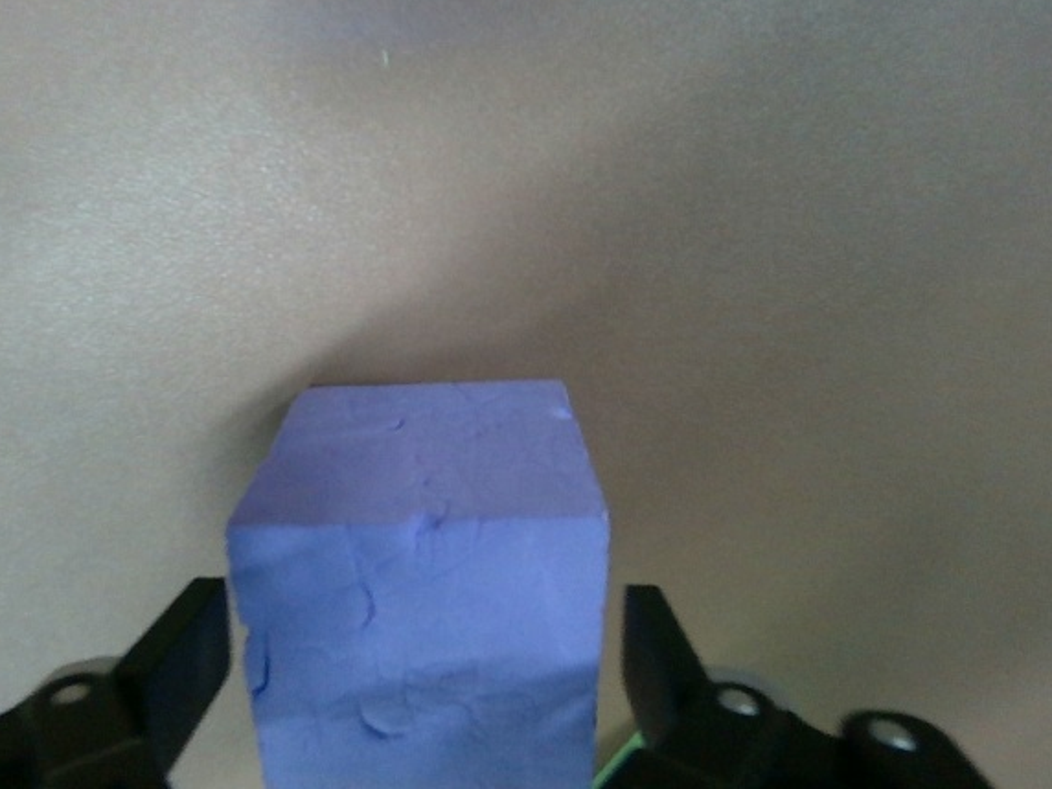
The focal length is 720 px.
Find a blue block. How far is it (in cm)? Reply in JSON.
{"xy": [418, 532], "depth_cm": 11.0}
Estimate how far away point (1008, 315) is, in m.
0.165
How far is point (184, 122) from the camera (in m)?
0.144
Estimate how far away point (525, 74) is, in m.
0.144
